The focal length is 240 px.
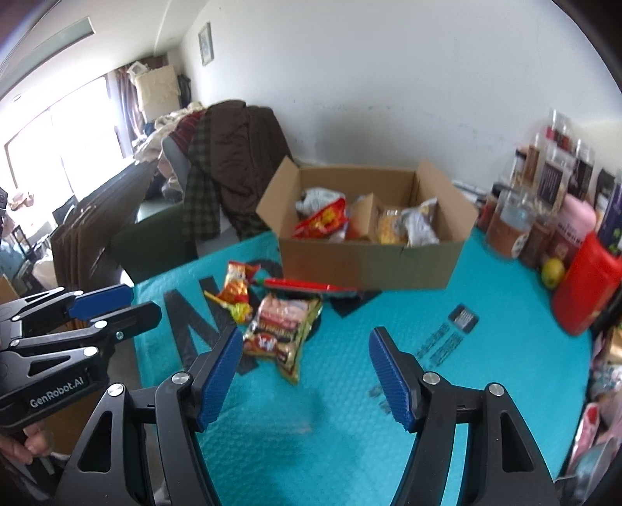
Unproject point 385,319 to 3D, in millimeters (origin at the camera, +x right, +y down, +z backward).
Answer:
(95, 65, -275)

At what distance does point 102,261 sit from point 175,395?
106.5cm

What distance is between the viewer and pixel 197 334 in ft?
0.89

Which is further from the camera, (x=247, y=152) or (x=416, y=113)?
(x=247, y=152)

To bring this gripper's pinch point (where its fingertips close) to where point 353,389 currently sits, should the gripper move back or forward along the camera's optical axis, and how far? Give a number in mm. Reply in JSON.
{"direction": "forward", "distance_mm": 86}

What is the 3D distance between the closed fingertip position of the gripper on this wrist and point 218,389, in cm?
6.3

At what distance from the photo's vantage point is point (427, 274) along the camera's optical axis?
0.917 feet

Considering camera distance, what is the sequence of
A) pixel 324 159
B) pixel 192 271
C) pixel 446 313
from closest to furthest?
pixel 446 313 → pixel 192 271 → pixel 324 159

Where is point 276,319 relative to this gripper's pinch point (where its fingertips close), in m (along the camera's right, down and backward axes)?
(-0.033, 0.020, -0.116)

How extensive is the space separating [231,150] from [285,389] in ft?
2.47

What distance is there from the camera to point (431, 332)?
0.25m

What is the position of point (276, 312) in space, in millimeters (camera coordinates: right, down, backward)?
(-32, 50, -250)

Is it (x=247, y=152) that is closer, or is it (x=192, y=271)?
(x=192, y=271)

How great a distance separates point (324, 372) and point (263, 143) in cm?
82.5

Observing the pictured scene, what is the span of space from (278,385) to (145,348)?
0.18 meters

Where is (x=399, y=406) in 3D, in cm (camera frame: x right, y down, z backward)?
(3.3, 5.0, -7.0)

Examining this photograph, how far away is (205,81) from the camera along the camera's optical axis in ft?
4.96

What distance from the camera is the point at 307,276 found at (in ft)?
0.98

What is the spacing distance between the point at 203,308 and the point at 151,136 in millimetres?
1830

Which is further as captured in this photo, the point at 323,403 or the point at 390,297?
the point at 390,297

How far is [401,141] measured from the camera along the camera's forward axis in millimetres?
595

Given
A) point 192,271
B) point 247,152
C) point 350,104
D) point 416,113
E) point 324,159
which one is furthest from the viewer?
point 324,159

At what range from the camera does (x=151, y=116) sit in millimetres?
1898

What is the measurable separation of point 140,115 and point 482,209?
3.24m

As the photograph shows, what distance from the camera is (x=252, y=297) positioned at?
1.040ft

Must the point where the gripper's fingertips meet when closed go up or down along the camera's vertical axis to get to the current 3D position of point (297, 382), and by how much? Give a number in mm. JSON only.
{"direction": "down", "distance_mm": 78}

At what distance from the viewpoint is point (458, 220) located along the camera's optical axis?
26.4cm
